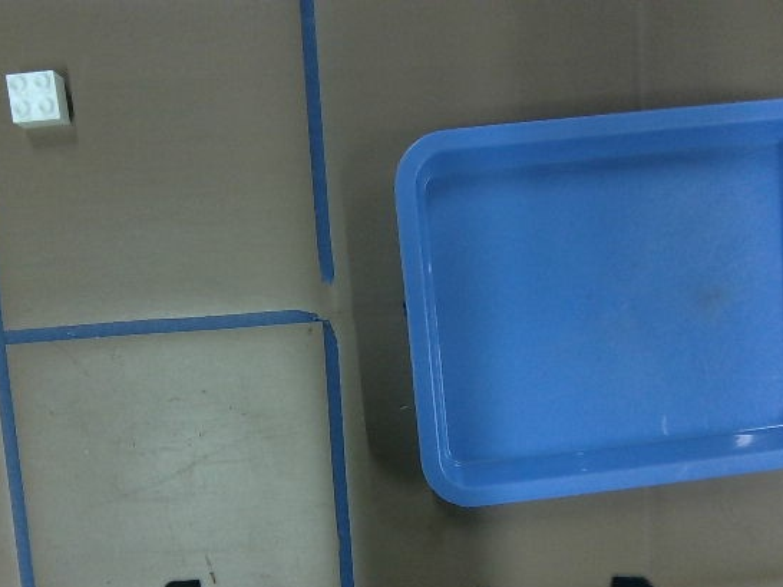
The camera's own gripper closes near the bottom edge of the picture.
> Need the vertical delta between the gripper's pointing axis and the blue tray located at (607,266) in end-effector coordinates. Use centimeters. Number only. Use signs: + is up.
7.9
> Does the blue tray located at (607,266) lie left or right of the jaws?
right
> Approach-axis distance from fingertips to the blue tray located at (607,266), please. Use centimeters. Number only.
35.2
